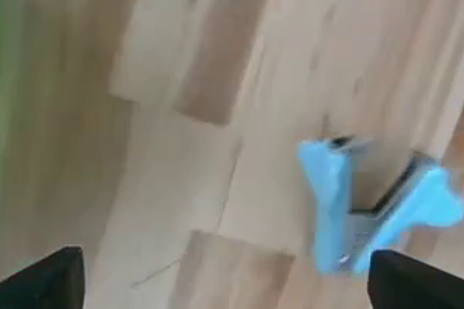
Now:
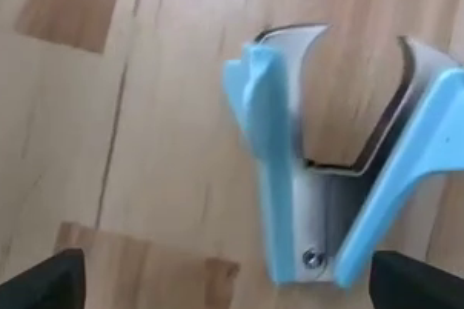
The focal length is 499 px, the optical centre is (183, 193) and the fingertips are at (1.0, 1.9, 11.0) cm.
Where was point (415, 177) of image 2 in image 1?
[408, 223]
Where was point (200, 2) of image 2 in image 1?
[288, 100]
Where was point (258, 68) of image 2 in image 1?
[334, 171]
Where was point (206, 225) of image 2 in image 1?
[279, 233]
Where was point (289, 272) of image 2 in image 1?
[327, 268]
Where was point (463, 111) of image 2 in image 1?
[438, 196]
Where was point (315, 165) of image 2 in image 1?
[352, 212]
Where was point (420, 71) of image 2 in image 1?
[417, 170]
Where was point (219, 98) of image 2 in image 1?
[296, 163]
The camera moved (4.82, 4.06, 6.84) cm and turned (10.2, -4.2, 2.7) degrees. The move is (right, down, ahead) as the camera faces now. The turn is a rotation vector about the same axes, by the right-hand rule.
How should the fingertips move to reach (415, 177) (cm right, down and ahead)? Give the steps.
In image 1: (408, 223)
Lens distortion: small
With the camera's turn undone = (408, 223) rotated by (-10.2, 4.2, -2.7) degrees = (464, 305)
Parallax in y = 305 − 177 = 128 px
Pixels from centre = 305 − 193 = 112 px
Depth = (focal length × move down − pixels from centre × move ahead) ÷ parallax = (499 × 4.06 − 112 × 6.84) ÷ 128 = (2025.94 − 766.08) ÷ 128 = 1259.86 ÷ 128 = 9.8 cm
Right of the camera = (x − centre x) × depth ÷ focal length = (415 − 183) × 9.8 ÷ 499 = 4.6 cm
Down from the camera = (y − centre y) × depth ÷ focal length = (177 − 193) × 9.8 ÷ 499 = -0.3 cm
From the fingertips = (right, down, depth) − fingertips = (4.6, -0.3, 9.8) − (1.0, 1.9, 11.0) = (3.6, -2.2, -1.2) cm
If I closed now, would that point be between the fingertips? no
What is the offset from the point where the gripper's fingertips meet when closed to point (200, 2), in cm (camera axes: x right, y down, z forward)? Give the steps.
In image 1: (288, 100)
Lens distortion: small
With the camera's turn undone = (288, 100) rotated by (-10.2, 4.2, -2.7) degrees = (322, 183)
Parallax in y = 183 − 2 = 181 px
Pixels from centre = 183 − 193 = -10 px
Depth = (focal length × move down − pixels from centre × move ahead) ÷ parallax = (499 × 4.06 − (-10) × 6.84) ÷ 181 = (2025.94 − (-68.4)) ÷ 181 = 2094.34 ÷ 181 = 11.6 cm
Right of the camera = (x − centre x) × depth ÷ focal length = (200 − 183) × 11.6 ÷ 499 = 0.4 cm
Down from the camera = (y − centre y) × depth ÷ focal length = (2 − 193) × 11.6 ÷ 499 = -4.4 cm
From the fingertips = (right, down, depth) − fingertips = (0.4, -4.4, 11.6) − (1.0, 1.9, 11.0) = (-0.6, -6.3, 0.6) cm
If I closed now, would that point be between the fingertips? no
